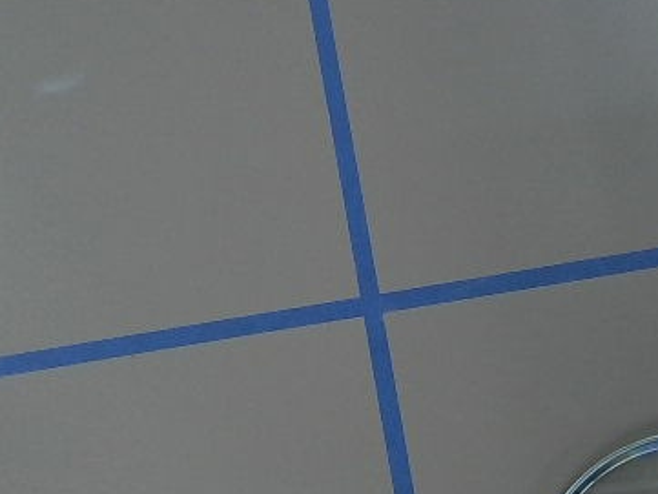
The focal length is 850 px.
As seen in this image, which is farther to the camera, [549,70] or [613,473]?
[549,70]

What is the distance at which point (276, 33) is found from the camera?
0.465m

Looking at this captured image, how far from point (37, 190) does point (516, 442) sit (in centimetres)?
27.9

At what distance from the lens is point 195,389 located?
42.7cm

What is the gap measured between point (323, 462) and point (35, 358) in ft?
0.509

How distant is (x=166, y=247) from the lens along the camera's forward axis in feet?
1.452

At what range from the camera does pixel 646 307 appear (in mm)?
431

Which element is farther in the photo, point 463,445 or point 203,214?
point 203,214

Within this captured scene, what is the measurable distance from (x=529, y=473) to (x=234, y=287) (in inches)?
6.99

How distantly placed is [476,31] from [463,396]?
0.196 meters

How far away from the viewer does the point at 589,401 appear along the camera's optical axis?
0.422 meters

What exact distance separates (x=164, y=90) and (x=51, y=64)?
6.2 centimetres

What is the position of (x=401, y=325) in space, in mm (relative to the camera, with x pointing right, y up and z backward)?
(37, -40, -432)

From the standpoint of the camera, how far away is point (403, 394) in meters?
0.425

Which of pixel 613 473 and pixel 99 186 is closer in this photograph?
pixel 613 473

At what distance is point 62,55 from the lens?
1.524ft

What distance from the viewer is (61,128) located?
45.6 cm

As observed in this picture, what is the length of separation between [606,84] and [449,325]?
0.156 metres

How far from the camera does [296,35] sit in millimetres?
464

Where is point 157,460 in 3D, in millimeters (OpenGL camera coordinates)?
(-86, -107, -421)

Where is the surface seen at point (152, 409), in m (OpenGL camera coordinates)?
(-0.089, -0.082, -0.426)
